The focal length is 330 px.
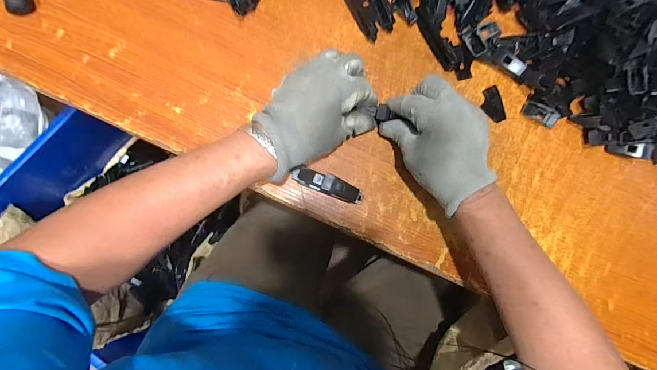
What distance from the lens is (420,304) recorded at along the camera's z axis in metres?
0.470

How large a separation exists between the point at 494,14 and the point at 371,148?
237 millimetres

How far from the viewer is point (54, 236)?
24.5cm

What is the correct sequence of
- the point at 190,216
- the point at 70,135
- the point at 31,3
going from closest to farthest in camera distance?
the point at 190,216 → the point at 31,3 → the point at 70,135

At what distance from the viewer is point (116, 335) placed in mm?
586

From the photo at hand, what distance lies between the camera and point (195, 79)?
1.166ft

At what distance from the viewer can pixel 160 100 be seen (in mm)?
348

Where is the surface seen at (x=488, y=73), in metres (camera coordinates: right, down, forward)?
(0.193, -0.134, 0.395)

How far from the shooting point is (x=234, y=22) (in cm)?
36.7

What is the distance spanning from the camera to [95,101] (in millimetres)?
340

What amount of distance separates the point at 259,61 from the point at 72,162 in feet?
1.977

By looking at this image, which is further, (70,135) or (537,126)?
(70,135)

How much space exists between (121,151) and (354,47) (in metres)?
0.699

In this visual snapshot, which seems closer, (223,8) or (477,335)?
(223,8)

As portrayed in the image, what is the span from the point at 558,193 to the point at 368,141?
0.233 meters

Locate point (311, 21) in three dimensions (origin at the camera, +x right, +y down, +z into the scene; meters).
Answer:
(-0.019, -0.189, 0.378)

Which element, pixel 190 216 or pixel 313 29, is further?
pixel 313 29

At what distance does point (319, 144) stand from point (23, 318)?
0.240 m

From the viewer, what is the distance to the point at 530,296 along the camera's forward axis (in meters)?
0.271

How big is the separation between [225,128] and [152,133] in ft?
0.242

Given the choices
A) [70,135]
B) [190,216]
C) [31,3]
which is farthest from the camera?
[70,135]

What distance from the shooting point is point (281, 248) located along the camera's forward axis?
44.8 cm

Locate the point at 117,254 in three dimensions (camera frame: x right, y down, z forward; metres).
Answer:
(-0.166, 0.055, 0.258)
